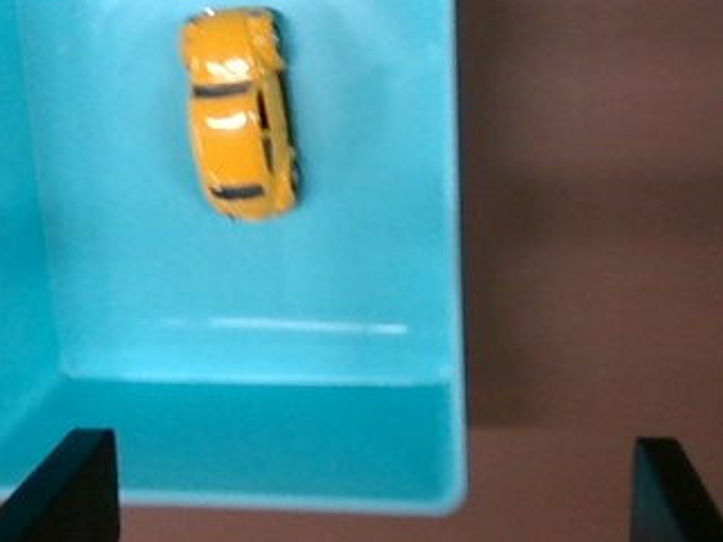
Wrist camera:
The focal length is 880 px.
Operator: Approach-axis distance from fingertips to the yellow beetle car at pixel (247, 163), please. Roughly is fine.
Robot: about 10 in
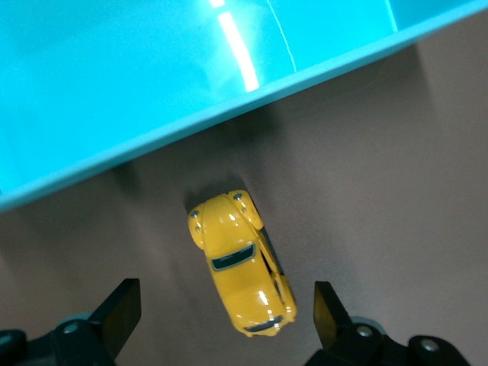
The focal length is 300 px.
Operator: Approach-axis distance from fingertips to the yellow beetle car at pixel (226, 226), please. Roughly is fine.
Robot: about 1 in
